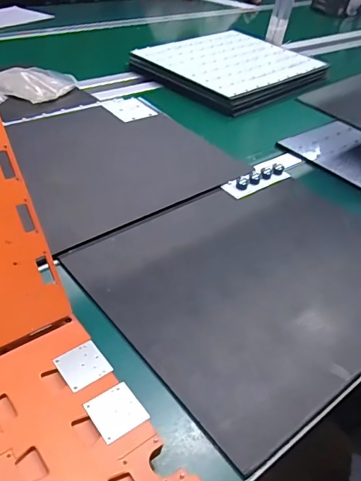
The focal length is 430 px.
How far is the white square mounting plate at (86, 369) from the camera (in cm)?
44.2
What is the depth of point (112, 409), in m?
0.404
